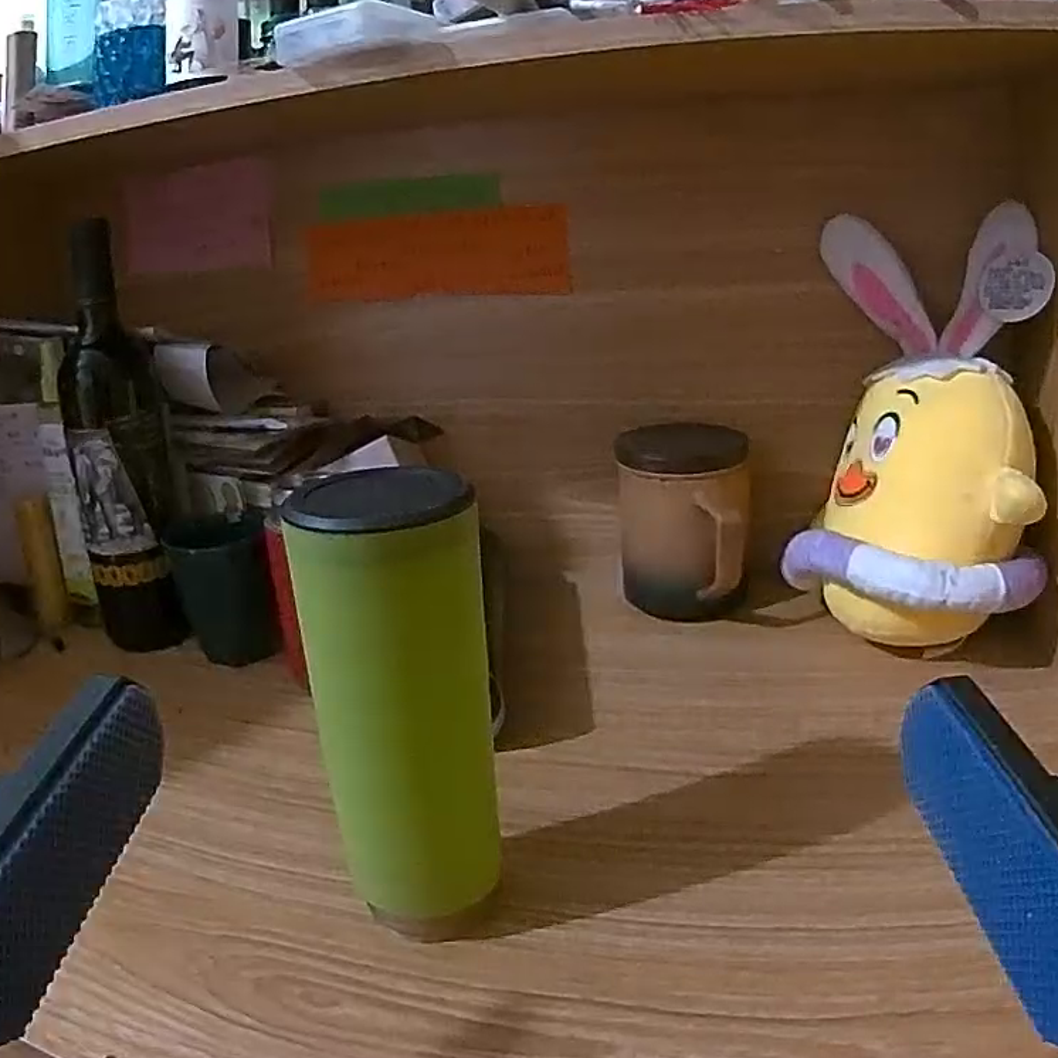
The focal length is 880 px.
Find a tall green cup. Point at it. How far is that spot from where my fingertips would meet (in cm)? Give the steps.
Where the fingertips would meet: at (537, 682), depth ≈ 12.9 cm
Tall green cup: at (385, 559), depth ≈ 26.2 cm
Ahead = object depth − fingertip depth = 26.2 − 12.9 = 13.3 cm
Right of the fingertips ≈ -4.5 cm
Down from the fingertips ≈ -0.1 cm
Distance = √(ahead² + right² + down²) = √(13.3² + (-4.5)² + (-0.1)²) = 14.0 cm
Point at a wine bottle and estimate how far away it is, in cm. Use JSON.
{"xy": [108, 392], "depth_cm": 52.8}
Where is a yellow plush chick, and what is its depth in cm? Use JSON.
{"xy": [936, 468], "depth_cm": 45.1}
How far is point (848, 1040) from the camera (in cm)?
23.6
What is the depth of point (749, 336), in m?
0.607
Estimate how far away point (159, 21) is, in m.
0.464
